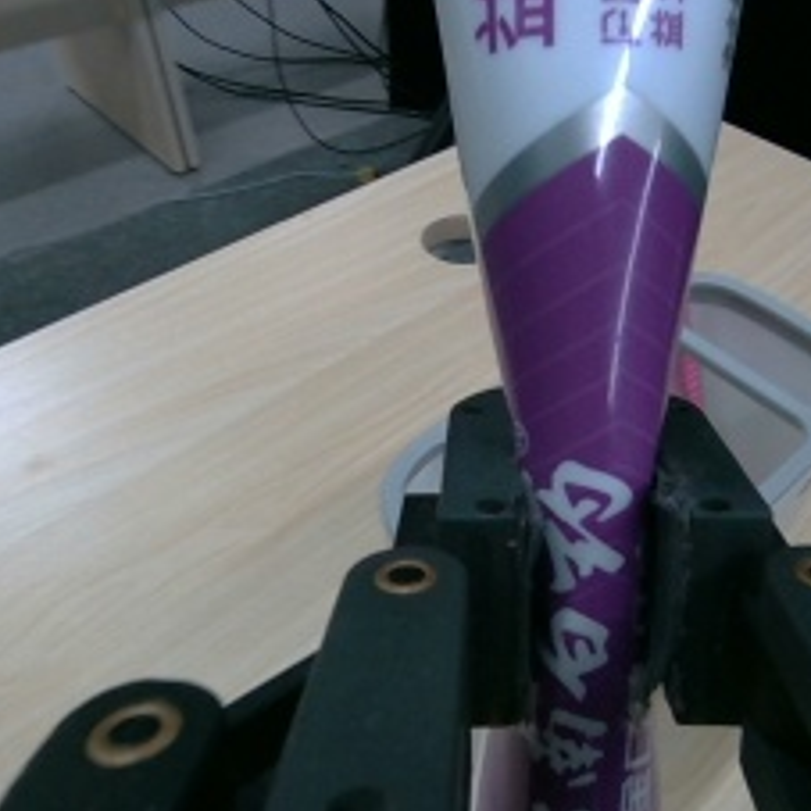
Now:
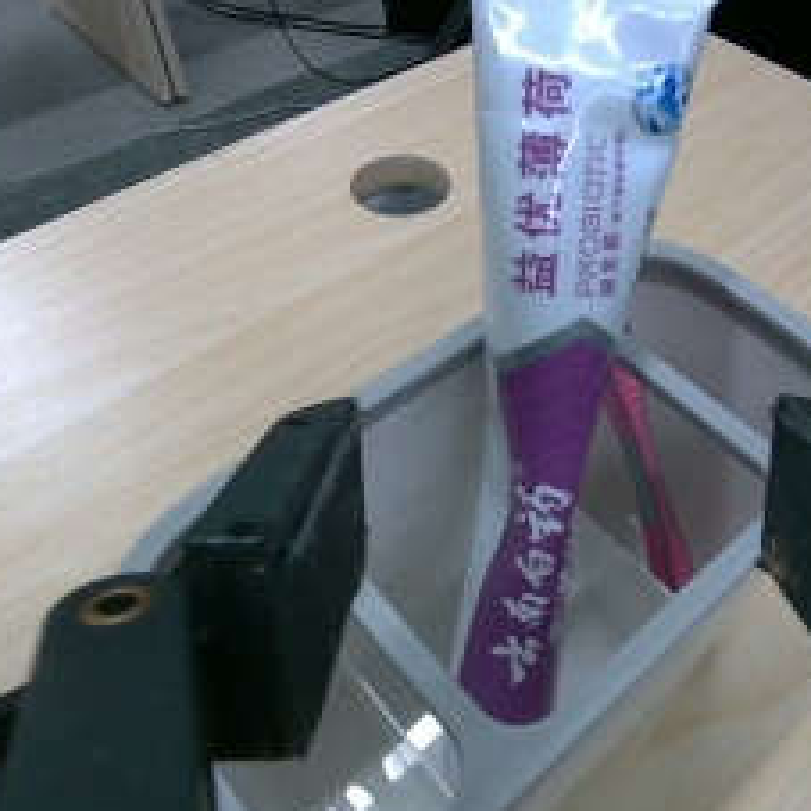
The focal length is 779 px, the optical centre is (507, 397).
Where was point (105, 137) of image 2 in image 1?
[121, 204]
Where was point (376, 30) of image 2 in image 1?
[376, 105]
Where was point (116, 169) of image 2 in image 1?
[132, 234]
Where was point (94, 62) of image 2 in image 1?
[109, 136]
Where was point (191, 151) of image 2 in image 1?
[203, 217]
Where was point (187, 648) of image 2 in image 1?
on the gripper
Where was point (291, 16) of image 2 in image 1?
[295, 92]
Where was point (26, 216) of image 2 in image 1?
[48, 278]
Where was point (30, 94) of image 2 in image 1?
[48, 165]
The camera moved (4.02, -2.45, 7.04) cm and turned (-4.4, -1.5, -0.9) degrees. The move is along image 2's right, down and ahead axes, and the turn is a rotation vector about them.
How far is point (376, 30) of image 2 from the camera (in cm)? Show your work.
Same point in image 1: (376, 105)
Lens distortion: small
With the camera's turn undone = (376, 105) rotated by (4.4, 1.5, 0.9) degrees = (398, 34)
Shift in x = 398 - 376 = 22 px
Pixels from centre = 398 - 507 = -109 px
Depth = (focal length * move right - pixels from centre * move ahead) / shift = (779 * 4.02 - (-109) * 7.04) / 22 = (3131.58 - (-767.36)) / 22 = 3898.94 / 22 = 177.2 cm
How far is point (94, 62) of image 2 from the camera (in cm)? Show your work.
Same point in image 1: (109, 136)
Lens distortion: small
With the camera's turn undone = (109, 136) rotated by (4.4, 1.5, 0.9) degrees = (128, 65)
Shift in x = 128 - 94 = 34 px
Pixels from centre = 128 - 507 = -379 px
Depth = (focal length * move right - pixels from centre * move ahead) / shift = (779 * 4.02 - (-379) * 7.04) / 34 = (3131.58 - (-2668.16)) / 34 = 5799.74 / 34 = 170.6 cm
